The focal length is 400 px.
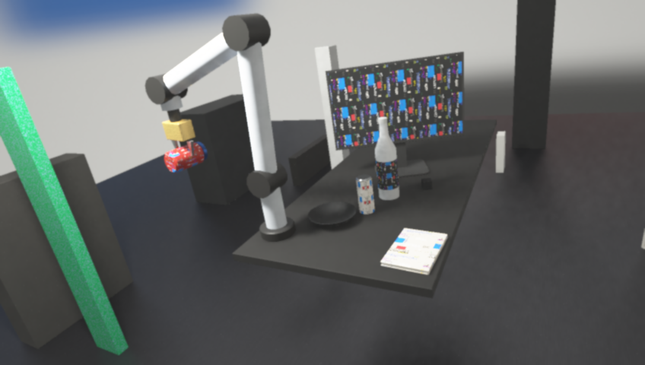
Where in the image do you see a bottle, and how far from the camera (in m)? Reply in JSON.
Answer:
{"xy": [386, 163], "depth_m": 1.415}

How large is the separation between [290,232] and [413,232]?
39.6 centimetres

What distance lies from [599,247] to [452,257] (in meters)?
0.857

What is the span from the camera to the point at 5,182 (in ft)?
6.754

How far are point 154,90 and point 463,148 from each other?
1.348 metres

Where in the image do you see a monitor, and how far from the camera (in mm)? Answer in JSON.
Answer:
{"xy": [400, 97], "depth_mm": 1605}

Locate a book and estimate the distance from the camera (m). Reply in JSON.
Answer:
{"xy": [414, 251], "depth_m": 1.113}

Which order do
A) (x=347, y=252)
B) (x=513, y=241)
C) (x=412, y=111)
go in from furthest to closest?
(x=513, y=241), (x=412, y=111), (x=347, y=252)

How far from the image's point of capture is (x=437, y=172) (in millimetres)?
1640

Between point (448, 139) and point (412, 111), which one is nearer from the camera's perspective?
point (412, 111)

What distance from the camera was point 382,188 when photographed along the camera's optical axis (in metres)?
1.462

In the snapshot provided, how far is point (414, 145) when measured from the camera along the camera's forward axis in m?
2.010

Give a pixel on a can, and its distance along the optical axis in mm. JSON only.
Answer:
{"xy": [365, 194], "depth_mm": 1350}

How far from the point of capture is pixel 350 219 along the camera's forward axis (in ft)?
4.330

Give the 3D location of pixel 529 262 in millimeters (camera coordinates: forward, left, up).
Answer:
(2335, -1217, -473)

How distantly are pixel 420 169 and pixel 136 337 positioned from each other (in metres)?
1.807

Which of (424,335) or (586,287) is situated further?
(586,287)

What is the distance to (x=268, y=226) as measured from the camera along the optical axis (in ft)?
4.320

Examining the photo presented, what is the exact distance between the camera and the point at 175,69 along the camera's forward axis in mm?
1245

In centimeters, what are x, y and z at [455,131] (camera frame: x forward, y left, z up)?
(164.6, -55.2, 21.0)

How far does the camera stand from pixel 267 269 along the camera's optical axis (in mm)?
2662
